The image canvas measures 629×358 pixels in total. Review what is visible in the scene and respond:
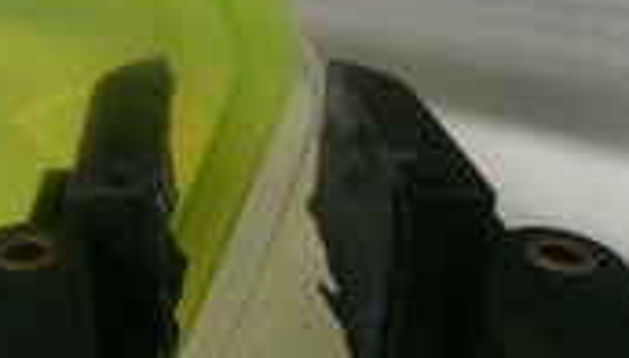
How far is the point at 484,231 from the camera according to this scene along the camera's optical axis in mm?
77

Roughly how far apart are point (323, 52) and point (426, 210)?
0.128 metres

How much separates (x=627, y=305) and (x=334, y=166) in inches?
1.42

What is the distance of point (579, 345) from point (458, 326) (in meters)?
0.016

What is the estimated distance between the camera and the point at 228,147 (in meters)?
0.104

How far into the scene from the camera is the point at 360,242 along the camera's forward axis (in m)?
0.087

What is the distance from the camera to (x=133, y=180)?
0.072m

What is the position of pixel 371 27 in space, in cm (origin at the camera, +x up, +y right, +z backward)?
(3.8, 1.3, -20.1)

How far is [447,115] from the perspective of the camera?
0.607ft

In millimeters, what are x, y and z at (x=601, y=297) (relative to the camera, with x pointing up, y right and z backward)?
(-9, 22, -70)

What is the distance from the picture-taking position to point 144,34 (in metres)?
0.120

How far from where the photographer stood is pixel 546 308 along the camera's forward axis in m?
0.068

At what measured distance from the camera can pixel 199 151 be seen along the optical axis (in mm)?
104

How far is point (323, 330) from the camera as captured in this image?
0.160m

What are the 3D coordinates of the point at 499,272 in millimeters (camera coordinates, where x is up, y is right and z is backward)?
(-8, 15, -73)

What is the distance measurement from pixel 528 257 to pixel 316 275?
0.095 metres

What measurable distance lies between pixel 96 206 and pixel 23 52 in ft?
0.205
